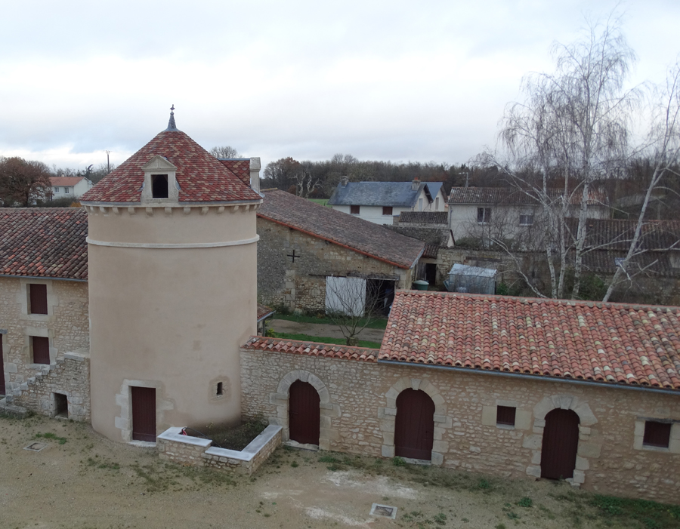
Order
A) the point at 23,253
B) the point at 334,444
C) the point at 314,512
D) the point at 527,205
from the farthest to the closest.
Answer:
the point at 527,205 → the point at 23,253 → the point at 334,444 → the point at 314,512

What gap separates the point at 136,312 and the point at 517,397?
9333 millimetres

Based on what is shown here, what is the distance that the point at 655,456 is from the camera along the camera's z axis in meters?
10.8

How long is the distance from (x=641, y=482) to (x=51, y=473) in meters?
13.2

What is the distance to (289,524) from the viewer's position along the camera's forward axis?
10062mm

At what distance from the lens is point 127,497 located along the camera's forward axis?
432 inches

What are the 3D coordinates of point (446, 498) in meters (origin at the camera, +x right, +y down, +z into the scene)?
(2.26, 4.95, 10.91)

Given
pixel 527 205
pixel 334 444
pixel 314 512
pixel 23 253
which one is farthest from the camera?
pixel 527 205

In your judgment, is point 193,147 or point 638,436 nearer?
point 638,436

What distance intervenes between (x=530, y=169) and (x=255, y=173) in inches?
422

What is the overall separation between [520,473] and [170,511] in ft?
25.0

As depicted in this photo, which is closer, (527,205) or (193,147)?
(193,147)

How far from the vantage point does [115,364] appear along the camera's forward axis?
43.9ft

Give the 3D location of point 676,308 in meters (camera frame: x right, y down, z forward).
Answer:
(8.15, 1.06, 12.50)

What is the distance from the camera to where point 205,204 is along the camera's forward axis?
12.5 metres

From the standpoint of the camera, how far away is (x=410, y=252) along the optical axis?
2836 cm

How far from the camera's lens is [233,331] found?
534 inches

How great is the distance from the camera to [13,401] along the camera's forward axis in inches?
609

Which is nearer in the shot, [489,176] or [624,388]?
[624,388]

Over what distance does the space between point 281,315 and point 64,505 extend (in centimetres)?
1508

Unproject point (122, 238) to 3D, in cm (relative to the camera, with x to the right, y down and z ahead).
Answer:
(-540, -64, 1284)

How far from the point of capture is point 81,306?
50.4ft

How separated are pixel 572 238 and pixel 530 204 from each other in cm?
230
